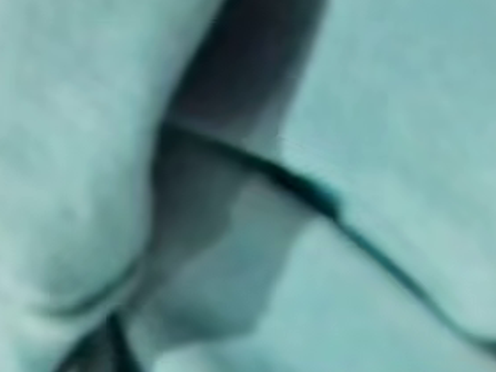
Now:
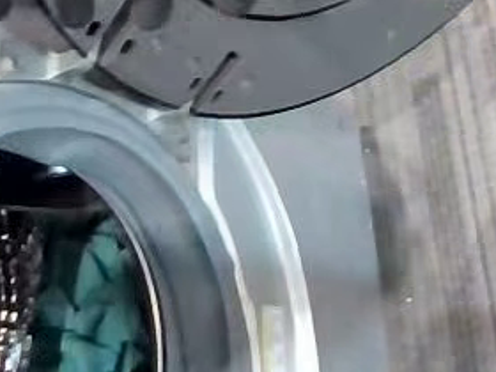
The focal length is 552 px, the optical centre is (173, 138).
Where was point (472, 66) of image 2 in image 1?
moved
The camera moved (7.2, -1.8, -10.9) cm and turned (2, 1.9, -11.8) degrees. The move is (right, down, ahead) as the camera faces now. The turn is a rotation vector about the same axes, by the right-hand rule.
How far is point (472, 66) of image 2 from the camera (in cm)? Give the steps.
Same point in image 1: it moved, so can't triangulate
Depth ≈ 6.4 cm
